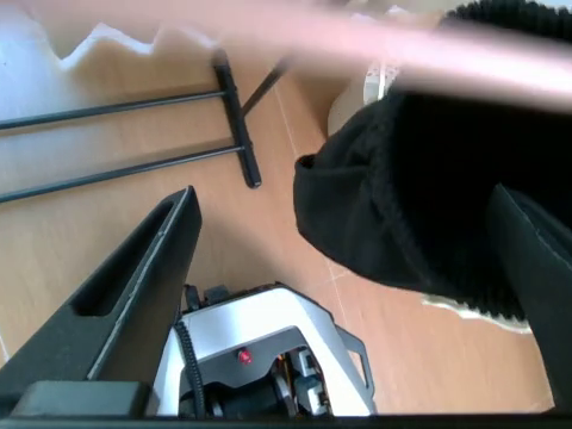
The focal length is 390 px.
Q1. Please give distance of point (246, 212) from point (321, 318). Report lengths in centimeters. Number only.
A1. 40.0

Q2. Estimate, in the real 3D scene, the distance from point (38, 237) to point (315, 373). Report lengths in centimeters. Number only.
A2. 75.1

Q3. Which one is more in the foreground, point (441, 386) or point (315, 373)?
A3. point (315, 373)

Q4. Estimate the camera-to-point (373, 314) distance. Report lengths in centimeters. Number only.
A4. 130.0

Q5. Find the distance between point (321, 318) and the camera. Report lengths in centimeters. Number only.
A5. 91.3

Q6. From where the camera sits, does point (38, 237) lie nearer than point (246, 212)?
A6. yes

